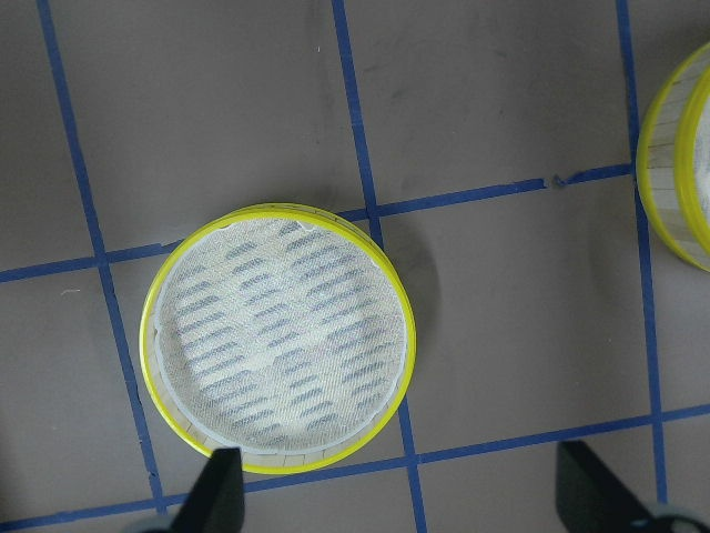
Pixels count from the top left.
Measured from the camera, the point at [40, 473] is 48.8 centimetres away.
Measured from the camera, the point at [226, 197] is 45.2 centimetres away.
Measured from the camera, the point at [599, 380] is 48.6 centimetres away.
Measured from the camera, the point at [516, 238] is 46.4 centimetres away.
